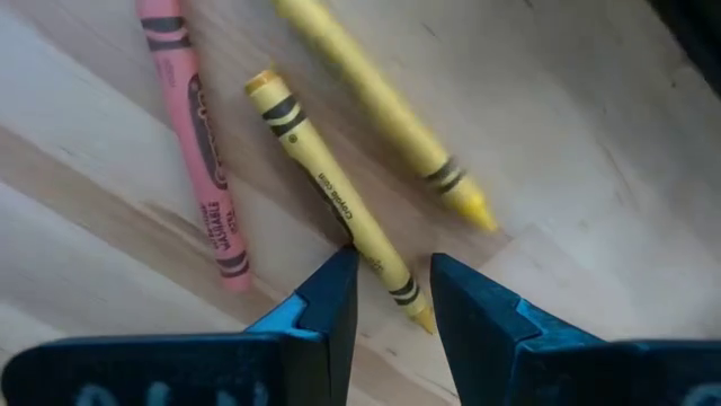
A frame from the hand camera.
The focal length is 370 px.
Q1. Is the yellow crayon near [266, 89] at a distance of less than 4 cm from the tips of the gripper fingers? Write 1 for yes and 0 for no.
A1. 0

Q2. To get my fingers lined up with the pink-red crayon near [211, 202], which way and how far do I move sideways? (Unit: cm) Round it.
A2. Left: 5 cm

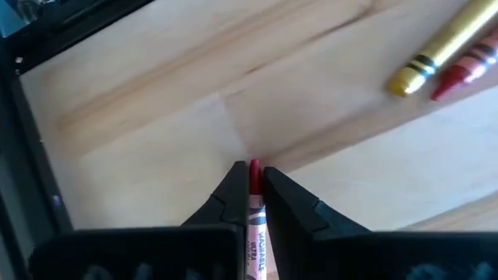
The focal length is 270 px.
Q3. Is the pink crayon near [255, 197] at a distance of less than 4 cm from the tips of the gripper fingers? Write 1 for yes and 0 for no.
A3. 1

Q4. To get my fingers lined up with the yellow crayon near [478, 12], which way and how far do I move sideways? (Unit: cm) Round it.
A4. Right: 6 cm

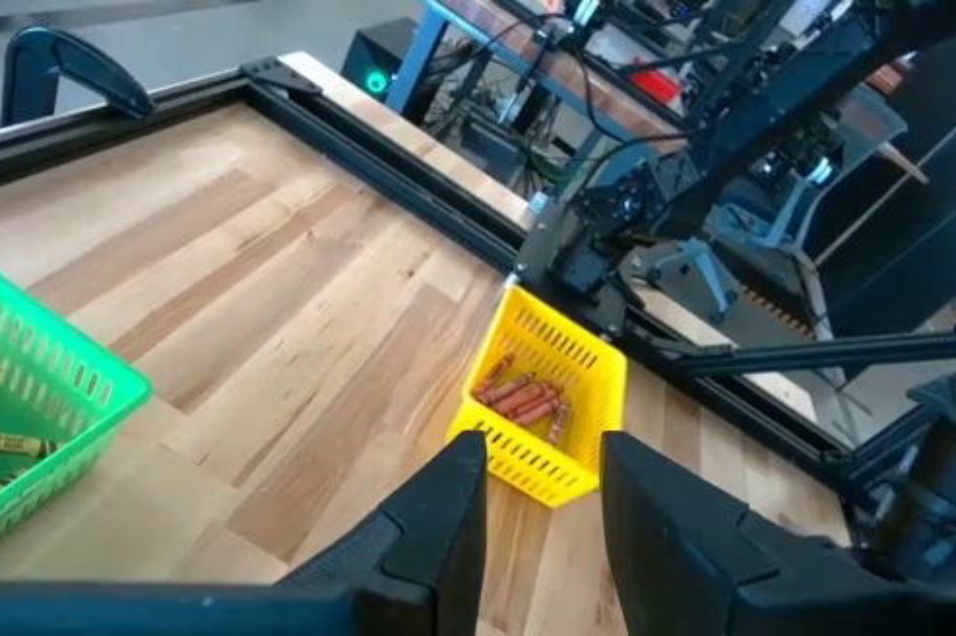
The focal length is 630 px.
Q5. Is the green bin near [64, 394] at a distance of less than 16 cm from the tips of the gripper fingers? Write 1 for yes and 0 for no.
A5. 0

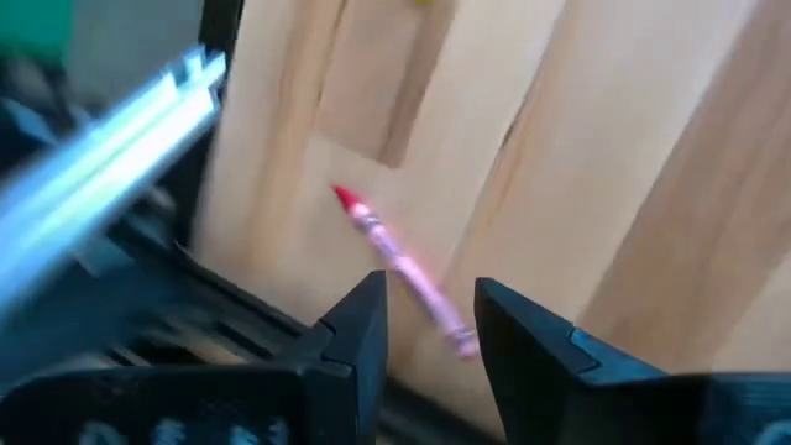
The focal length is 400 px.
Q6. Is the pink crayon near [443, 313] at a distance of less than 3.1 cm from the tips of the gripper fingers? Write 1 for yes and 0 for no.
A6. 0

